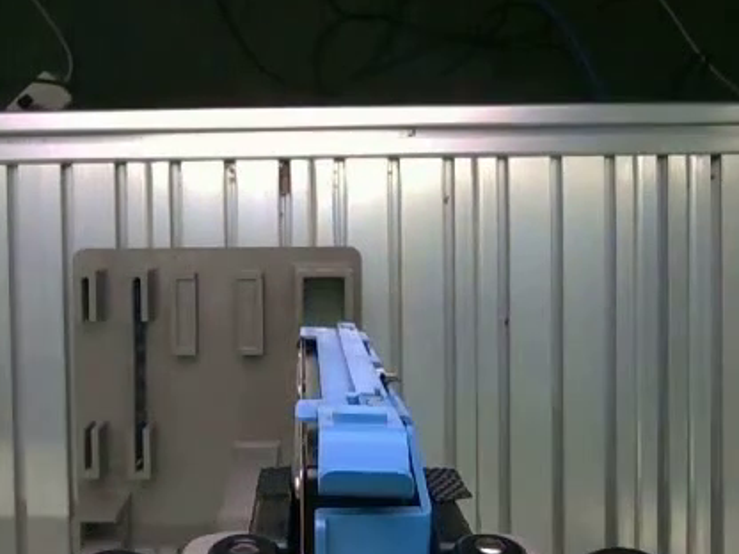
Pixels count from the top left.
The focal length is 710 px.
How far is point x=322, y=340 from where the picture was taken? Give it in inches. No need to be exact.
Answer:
About 9 inches.
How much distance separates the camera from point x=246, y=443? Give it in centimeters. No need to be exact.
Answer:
About 51 centimeters.
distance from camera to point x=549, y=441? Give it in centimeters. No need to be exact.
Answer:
About 54 centimeters.
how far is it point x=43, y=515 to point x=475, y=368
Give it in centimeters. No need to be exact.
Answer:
About 34 centimeters.
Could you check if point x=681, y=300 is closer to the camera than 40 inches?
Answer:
Yes.
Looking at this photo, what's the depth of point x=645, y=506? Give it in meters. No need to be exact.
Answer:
About 0.55 meters.
